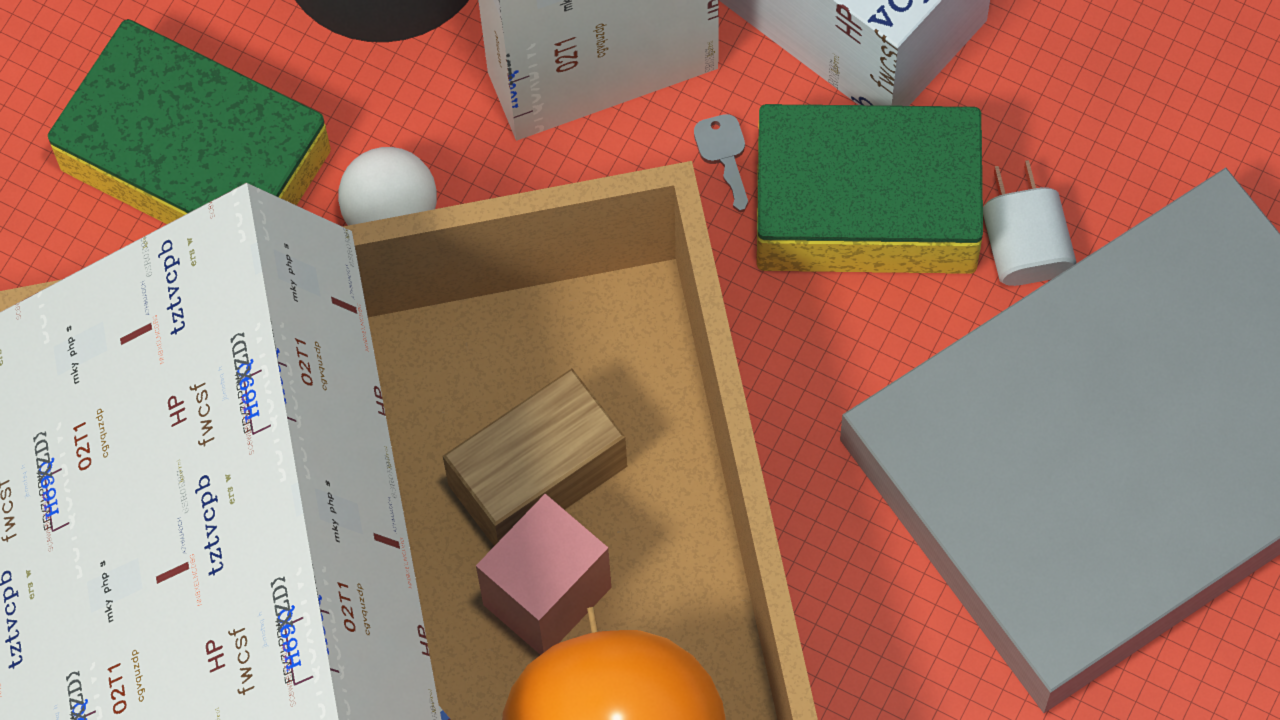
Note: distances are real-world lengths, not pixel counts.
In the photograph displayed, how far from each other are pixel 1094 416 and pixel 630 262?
0.650 feet

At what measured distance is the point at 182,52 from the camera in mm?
1450

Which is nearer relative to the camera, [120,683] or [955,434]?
[120,683]

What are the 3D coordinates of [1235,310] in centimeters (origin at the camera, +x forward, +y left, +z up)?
(140.2, -23.5, 2.0)

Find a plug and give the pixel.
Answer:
(1028, 233)

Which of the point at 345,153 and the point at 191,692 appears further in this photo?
the point at 345,153

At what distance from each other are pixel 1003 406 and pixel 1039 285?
2.89 inches

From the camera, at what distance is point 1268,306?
140.2 cm

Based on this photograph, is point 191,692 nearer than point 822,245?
Yes

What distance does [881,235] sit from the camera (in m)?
1.408

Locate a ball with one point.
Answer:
[385,186]

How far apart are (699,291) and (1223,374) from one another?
0.210 meters

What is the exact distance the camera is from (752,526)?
4.346ft

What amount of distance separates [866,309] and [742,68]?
0.119 meters

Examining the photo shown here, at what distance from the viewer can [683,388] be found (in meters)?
1.423

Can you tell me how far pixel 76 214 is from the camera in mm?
1459

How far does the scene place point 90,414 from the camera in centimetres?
127.8

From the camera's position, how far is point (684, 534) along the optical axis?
140.0cm

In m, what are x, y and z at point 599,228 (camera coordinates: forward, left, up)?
(1.401, 0.016, 0.052)
